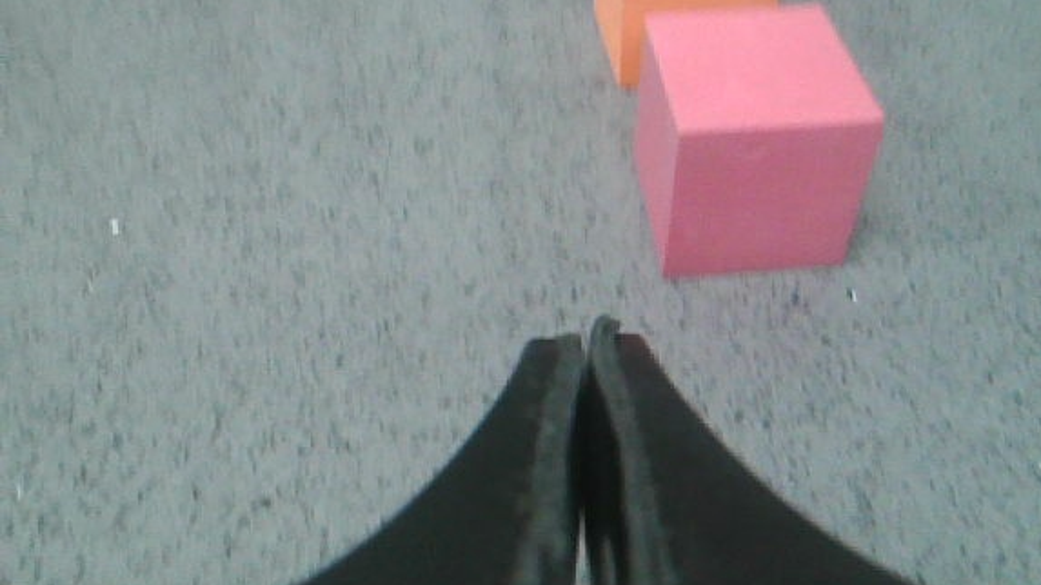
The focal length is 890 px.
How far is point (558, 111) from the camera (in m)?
0.350
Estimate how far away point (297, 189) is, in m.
0.316
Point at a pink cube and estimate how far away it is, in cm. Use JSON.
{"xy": [760, 118], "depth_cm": 24.9}
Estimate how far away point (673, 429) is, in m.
0.092
